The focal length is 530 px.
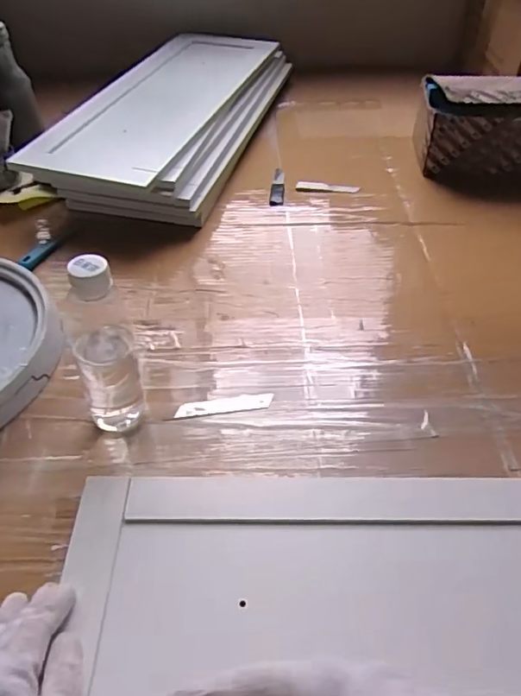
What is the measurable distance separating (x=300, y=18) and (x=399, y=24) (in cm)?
31.9

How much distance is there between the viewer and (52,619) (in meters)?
0.383

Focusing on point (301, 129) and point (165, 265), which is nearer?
point (165, 265)

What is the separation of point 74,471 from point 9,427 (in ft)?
0.310

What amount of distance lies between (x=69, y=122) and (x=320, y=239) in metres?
0.452

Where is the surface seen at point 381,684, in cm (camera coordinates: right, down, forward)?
(5.9, 16.4, 25.9)

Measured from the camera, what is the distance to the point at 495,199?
3.088ft

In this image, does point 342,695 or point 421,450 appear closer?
point 342,695

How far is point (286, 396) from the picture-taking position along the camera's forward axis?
57.1 centimetres

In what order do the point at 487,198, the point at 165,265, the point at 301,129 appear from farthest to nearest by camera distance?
the point at 301,129 → the point at 487,198 → the point at 165,265

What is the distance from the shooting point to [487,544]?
0.520m

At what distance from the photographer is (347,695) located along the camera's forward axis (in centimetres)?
25.2

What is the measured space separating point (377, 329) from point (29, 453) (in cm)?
40.6

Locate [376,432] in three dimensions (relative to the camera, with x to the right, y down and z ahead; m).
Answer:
(0.118, 0.085, 0.540)

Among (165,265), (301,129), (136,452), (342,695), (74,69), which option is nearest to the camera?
(342,695)

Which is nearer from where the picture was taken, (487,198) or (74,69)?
(487,198)

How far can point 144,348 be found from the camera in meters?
0.620

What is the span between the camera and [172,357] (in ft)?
1.999

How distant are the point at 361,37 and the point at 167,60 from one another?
969mm

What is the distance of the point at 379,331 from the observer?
639 mm

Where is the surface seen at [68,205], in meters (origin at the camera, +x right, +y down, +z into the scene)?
(-0.299, -0.222, 0.828)

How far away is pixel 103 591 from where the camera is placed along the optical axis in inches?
16.61

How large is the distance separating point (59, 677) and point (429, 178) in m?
0.872
